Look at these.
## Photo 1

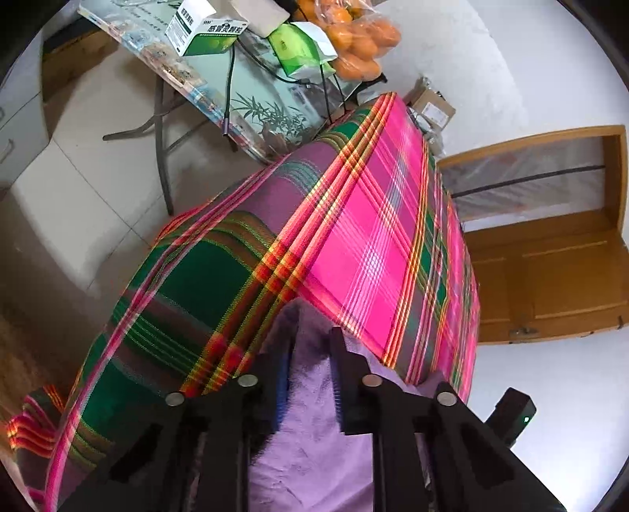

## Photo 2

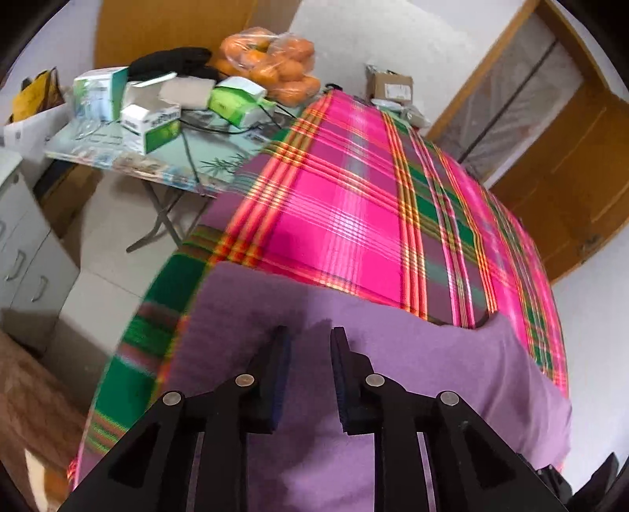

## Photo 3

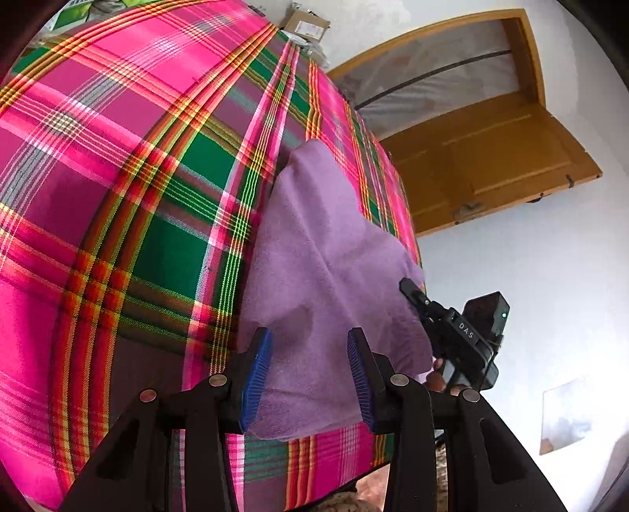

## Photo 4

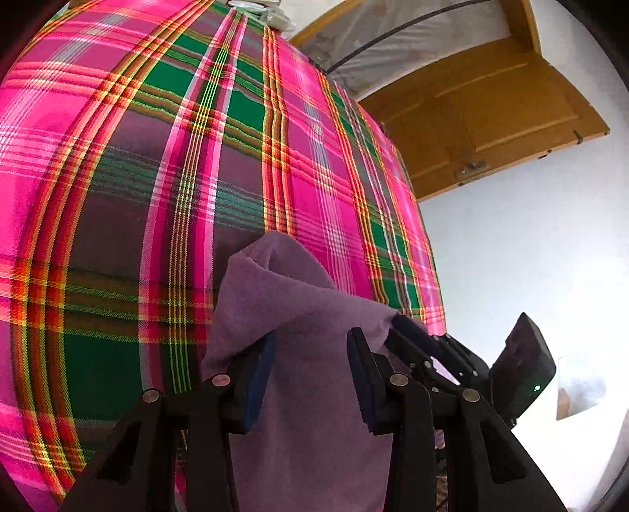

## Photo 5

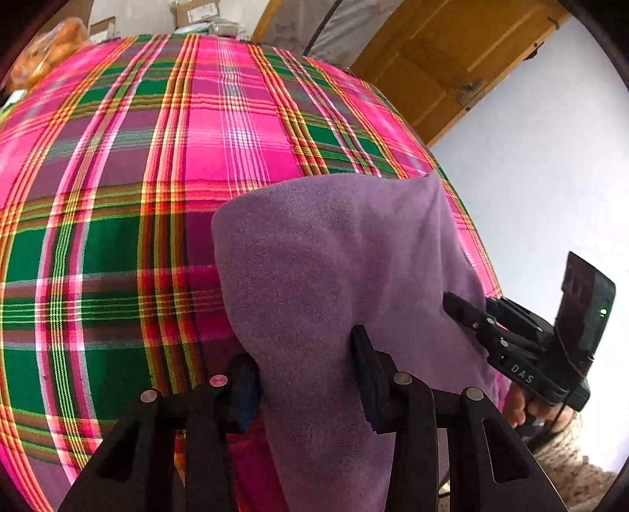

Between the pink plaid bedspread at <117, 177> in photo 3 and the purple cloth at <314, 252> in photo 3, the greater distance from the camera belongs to the purple cloth.
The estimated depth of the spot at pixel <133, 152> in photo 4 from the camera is 9.3 centimetres.
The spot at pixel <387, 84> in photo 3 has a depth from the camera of 132.3 centimetres.
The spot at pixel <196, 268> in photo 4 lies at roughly 11.1 centimetres from the camera.
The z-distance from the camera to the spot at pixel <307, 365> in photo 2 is 11.2 centimetres.
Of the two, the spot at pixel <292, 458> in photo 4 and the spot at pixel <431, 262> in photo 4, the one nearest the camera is the spot at pixel <292, 458> in photo 4.
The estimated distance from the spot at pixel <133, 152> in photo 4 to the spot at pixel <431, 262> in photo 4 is 52.3 centimetres.
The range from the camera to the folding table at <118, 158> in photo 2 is 28.5 centimetres.
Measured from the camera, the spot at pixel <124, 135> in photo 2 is 28.6 centimetres away.
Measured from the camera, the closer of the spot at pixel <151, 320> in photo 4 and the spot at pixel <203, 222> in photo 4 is the spot at pixel <151, 320> in photo 4.
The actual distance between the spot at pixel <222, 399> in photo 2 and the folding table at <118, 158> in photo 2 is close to 44.9 centimetres.
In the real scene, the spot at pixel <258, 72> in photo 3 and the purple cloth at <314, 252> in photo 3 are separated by 24.8 centimetres, point to point.
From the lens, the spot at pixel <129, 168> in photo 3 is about 9.6 centimetres away.
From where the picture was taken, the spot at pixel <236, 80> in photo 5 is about 23.0 centimetres away.
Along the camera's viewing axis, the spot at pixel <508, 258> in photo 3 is 105.9 centimetres out.
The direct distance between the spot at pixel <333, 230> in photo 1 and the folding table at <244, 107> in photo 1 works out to 24.8 centimetres.
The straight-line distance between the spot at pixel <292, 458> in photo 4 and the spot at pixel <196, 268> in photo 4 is 11.4 centimetres.
